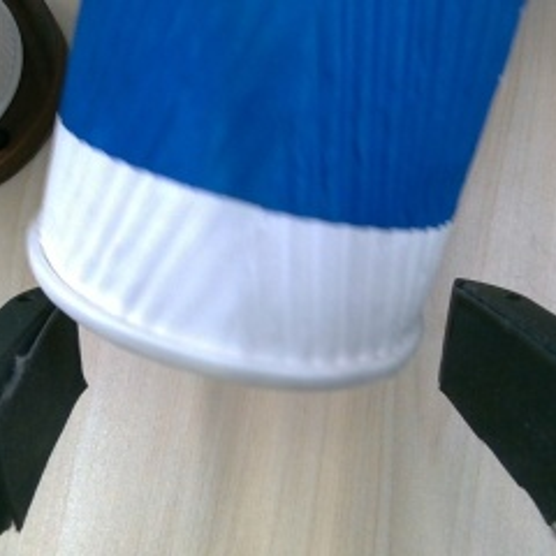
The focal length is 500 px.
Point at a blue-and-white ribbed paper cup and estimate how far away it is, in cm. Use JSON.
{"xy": [269, 123], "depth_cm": 6.1}
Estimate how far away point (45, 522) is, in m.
0.17
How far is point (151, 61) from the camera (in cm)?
6.2
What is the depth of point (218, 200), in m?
0.06
